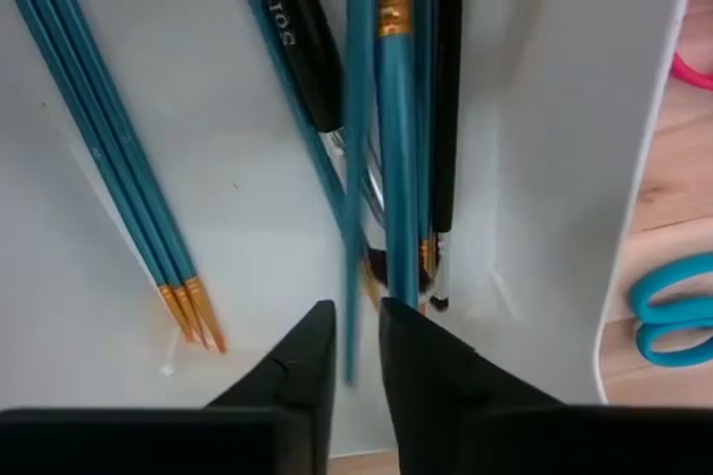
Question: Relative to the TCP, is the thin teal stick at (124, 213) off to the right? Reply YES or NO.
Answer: NO

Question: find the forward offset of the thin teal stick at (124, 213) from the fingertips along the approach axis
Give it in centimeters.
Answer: Roughly 3.4 centimeters

